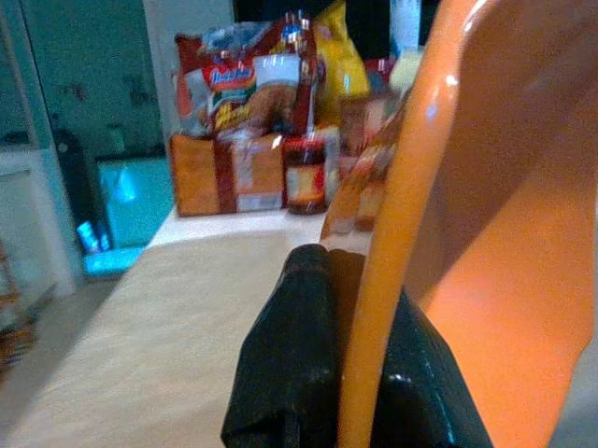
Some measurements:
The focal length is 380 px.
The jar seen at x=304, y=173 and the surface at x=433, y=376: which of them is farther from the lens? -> The jar seen at x=304, y=173 is more distant.
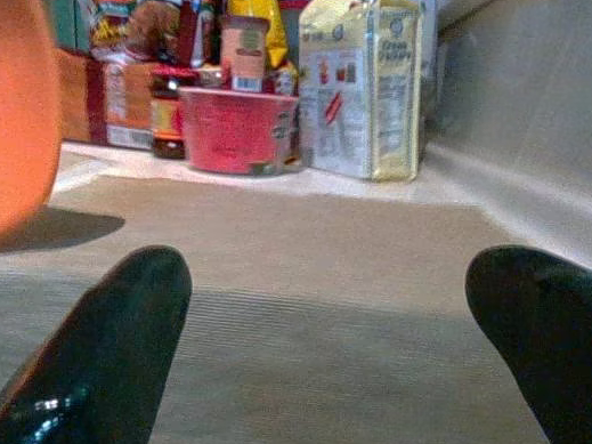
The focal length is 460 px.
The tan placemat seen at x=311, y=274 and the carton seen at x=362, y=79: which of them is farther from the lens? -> The carton is more distant.
